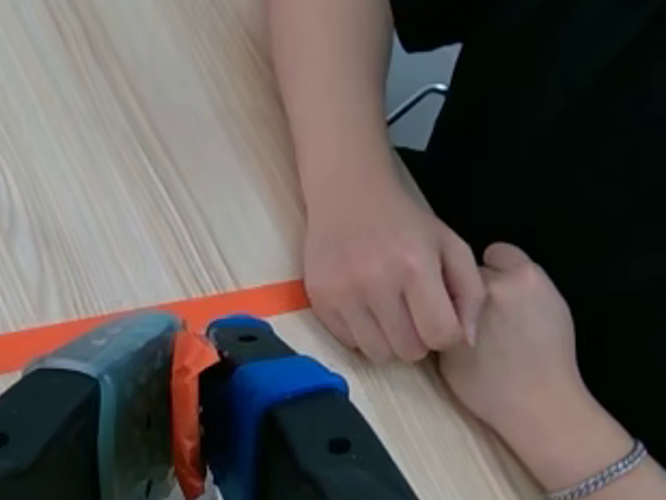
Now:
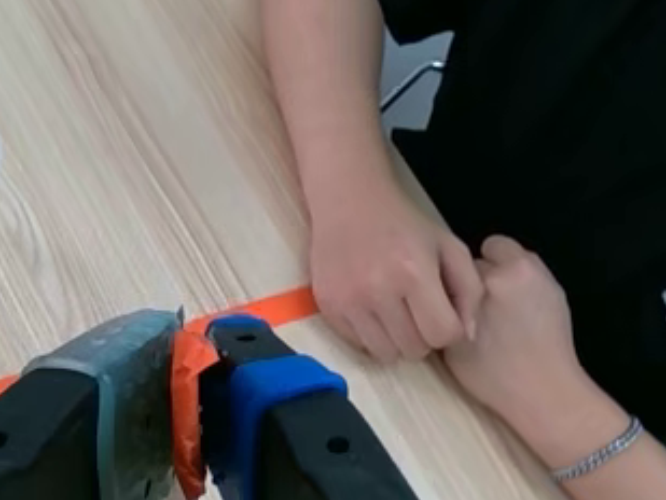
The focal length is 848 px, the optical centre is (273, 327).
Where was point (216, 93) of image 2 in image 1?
[215, 79]
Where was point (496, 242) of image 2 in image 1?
[500, 250]
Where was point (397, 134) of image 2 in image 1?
[399, 149]
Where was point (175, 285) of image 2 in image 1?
[160, 267]
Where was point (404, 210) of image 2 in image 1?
[405, 205]
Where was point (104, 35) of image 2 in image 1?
[103, 10]
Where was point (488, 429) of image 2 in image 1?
[482, 445]
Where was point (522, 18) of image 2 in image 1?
[536, 23]
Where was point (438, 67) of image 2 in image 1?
[441, 90]
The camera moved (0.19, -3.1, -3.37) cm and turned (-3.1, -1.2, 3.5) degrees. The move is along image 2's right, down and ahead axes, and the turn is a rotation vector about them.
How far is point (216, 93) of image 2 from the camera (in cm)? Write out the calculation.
Same point in image 1: (215, 79)
Lens distortion: small
Without the rotation = (215, 79) rotated by (3.1, 1.2, -3.5) degrees = (215, 32)
Disparity in y = 32 − 93 = -61 px
Pixels from centre = 32 − 327 = -295 px
Depth = (focal length × move down − pixels from centre × move ahead) ÷ disparity = (848 × (-3.1) − (-295) × (-3.37)) ÷ (-61) = (-2628.8 − 994.15) ÷ (-61) = -3622.95 ÷ (-61) = 59.4 cm
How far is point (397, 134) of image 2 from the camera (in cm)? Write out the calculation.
Same point in image 1: (399, 149)
Lens distortion: small
Without the rotation = (399, 149) rotated by (3.1, 1.2, -3.5) degrees = (406, 92)
Disparity in y = 92 − 134 = -42 px
Pixels from centre = 92 − 327 = -235 px
Depth = (focal length × move down − pixels from centre × move ahead) ÷ disparity = (848 × (-3.1) − (-235) × (-3.37)) ÷ (-42) = (-2628.8 − 791.95) ÷ (-42) = -3420.75 ÷ (-42) = 81.4 cm
